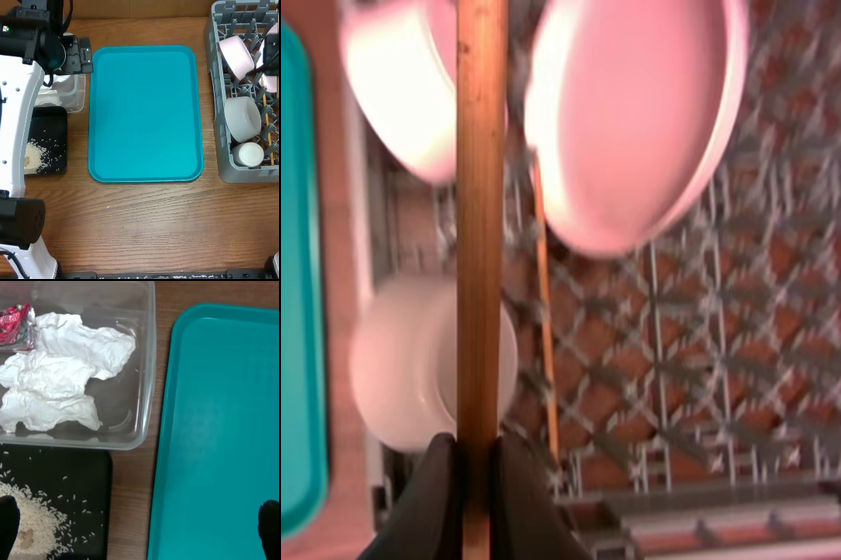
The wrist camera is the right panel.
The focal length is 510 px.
What distance separates pixel [826, 318] from the plate located at [634, 116]? In m, please. No need to be exact. Answer in a sentence.
My estimate is 0.24 meters.
From where the camera is, is pixel [561, 528] the more distant one compared to pixel [384, 179]? Return a boolean.
false
I'd like the distance from the camera to the plate located at [634, 116]. In m, please. No need to be exact. Tell me briefly.
0.31 meters, roughly.
Pixel [723, 176] closer than 0.2 meters to the lens? Return a boolean.
false
Roughly how far is pixel [648, 93] from pixel [723, 176] in the actual scene? In m, please. No need to be exact. Tell me briefly.
approx 0.15 meters
What distance separates pixel [648, 93] from the camera? In m, please. No need to be exact. Answer in a sentence.
It's about 0.30 meters away.
